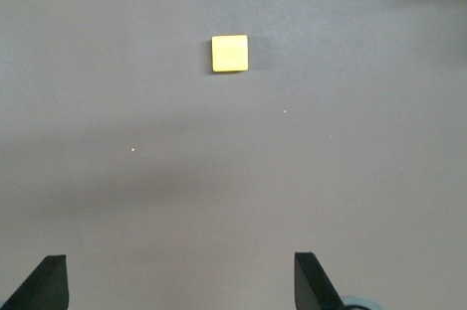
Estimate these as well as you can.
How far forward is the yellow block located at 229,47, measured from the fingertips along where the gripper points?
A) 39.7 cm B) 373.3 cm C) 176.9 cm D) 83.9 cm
A
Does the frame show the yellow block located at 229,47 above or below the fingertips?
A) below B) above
B
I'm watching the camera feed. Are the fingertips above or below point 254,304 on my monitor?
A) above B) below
A
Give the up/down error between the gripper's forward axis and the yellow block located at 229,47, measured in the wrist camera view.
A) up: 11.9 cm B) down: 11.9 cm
A
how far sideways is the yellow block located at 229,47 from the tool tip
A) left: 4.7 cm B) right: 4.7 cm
B
